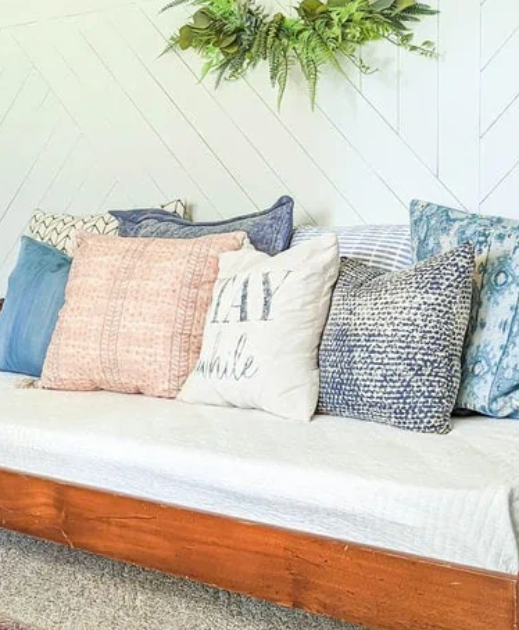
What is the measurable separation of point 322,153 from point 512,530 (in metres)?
1.48

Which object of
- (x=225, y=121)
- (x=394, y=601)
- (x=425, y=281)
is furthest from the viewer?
(x=225, y=121)

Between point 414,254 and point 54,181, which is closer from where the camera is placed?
point 414,254

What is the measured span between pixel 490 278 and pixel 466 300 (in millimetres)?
140

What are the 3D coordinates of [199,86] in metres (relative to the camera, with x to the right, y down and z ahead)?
(-0.19, -0.70, 3.23)

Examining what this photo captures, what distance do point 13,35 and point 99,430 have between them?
6.44 ft

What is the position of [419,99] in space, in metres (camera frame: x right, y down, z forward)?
(0.41, -0.56, 2.73)

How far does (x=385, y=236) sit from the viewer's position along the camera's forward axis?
106 inches

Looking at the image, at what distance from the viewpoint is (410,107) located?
9.03ft

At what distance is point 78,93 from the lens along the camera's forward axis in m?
3.56

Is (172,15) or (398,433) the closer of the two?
(398,433)

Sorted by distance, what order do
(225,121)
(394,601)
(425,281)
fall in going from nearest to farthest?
(394,601) → (425,281) → (225,121)

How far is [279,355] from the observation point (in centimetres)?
237

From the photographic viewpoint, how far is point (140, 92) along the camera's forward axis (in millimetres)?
3388

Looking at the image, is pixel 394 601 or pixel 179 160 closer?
pixel 394 601

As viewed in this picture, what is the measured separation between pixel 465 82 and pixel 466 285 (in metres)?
0.66

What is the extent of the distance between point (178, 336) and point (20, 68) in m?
1.59

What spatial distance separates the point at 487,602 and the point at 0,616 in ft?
3.87

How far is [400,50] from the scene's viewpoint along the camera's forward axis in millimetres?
2755

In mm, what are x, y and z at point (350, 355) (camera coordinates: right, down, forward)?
(192, 85, 2289)

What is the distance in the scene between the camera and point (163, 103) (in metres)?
3.33

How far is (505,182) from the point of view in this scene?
8.52 ft

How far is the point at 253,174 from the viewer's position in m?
3.12
